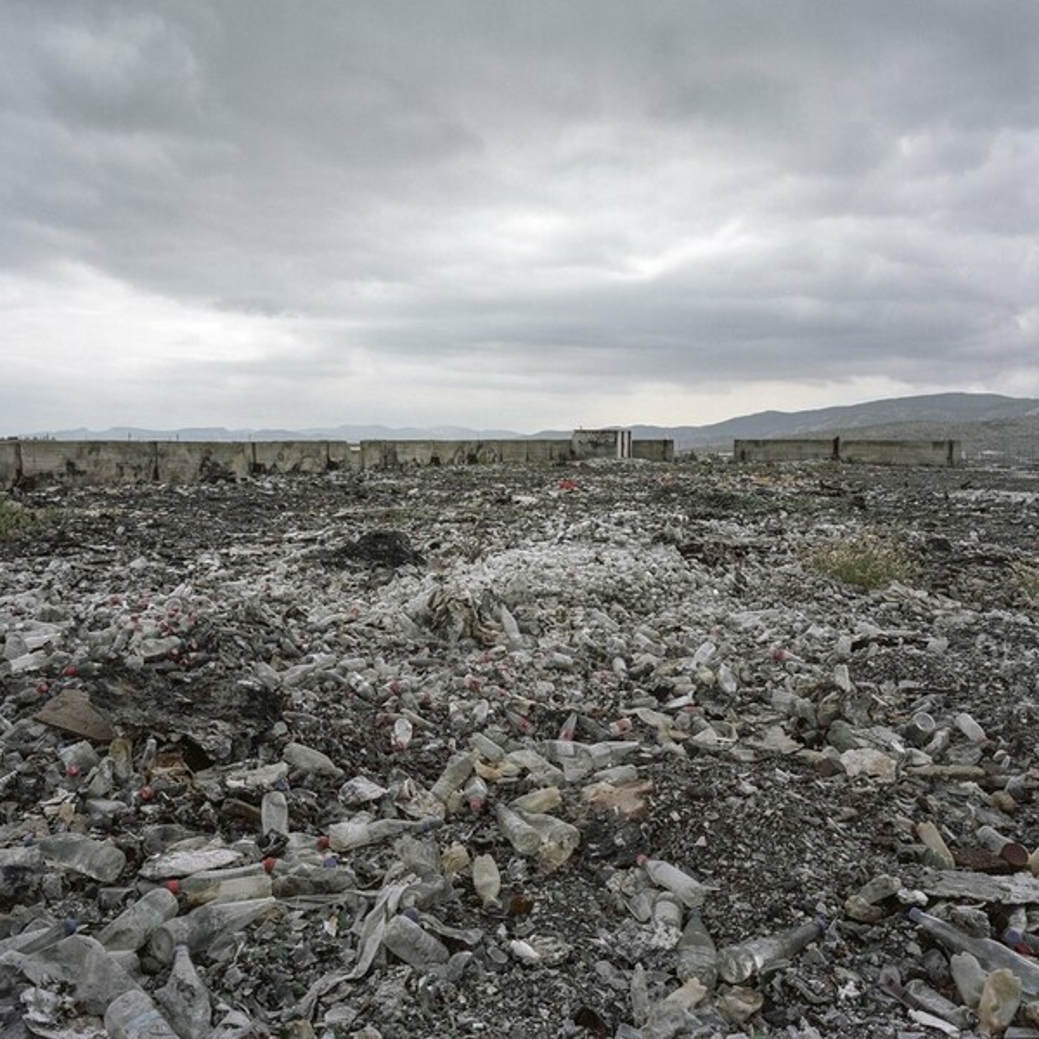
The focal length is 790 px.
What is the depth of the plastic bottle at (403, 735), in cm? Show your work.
Opposite edges: (402, 717), (402, 749)
Actual size ≈ 14.9 cm
Size in pixels = 749 − 717 = 32 px
Depth = focal length × actual size / size in pixels = 790 × 14.9 / 32 = 367.8 cm
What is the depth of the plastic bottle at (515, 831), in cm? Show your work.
Opposite edges: (495, 810), (538, 850)
Actual size ≈ 21.0 cm
Size in pixels = √((538 − 495)² + (850 − 810)²) = 59 px
Depth = focal length × actual size / size in pixels = 790 × 21.0 / 59 = 281.2 cm
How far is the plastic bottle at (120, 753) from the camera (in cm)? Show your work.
Opposite edges: (120, 731), (121, 782)
Actual size ≈ 20.4 cm
Size in pixels = √((121 − 120)² + (782 − 731)²) = 51 px
Depth = focal length × actual size / size in pixels = 790 × 20.4 / 51 = 316.0 cm
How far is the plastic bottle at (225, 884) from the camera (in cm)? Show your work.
Opposite edges: (178, 891), (272, 878)
Actual size ≈ 29.1 cm
Size in pixels = √((272 − 178)² + (891 − 878)²) = 95 px
Depth = focal length × actual size / size in pixels = 790 × 29.1 / 95 = 242.0 cm
